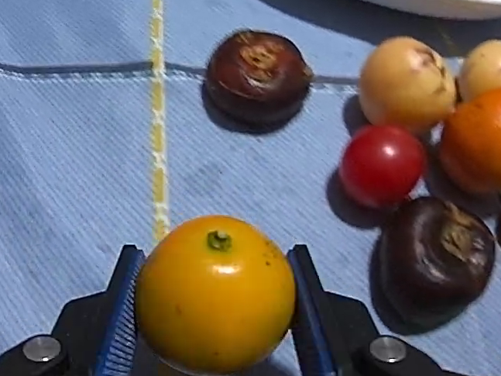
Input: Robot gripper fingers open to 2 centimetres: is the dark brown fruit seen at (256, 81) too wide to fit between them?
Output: Yes
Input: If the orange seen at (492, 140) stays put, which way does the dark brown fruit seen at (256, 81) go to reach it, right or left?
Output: Right
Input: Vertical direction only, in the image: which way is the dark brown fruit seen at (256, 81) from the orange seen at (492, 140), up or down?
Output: Up
